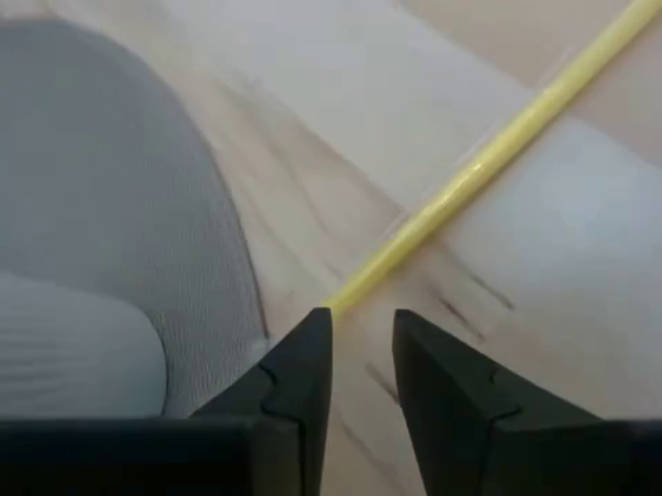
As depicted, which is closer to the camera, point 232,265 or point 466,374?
point 466,374

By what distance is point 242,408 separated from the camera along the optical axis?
6.0 cm

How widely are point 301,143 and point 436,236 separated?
0.050 m

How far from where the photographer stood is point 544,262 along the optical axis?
0.103m

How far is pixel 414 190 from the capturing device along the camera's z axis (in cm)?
11.8

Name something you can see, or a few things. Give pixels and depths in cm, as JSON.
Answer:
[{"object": "yellow utensil", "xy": [501, 145], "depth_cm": 10.9}]

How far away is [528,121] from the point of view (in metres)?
0.108

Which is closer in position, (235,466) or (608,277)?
(235,466)

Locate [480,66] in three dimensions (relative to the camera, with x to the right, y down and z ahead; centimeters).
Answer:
(3.8, -4.6, 11.5)

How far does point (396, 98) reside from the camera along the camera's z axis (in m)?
0.124

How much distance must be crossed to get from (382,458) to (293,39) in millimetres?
125

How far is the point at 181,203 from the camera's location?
15.0 cm

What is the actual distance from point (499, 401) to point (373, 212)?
0.067 metres

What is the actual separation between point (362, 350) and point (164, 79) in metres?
0.122

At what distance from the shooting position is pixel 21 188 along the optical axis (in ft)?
0.622

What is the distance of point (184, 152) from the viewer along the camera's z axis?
153 millimetres

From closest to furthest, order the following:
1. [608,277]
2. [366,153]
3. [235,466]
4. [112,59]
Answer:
[235,466] → [608,277] → [366,153] → [112,59]

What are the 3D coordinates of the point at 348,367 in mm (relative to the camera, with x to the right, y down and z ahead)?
(5, 31, 118)
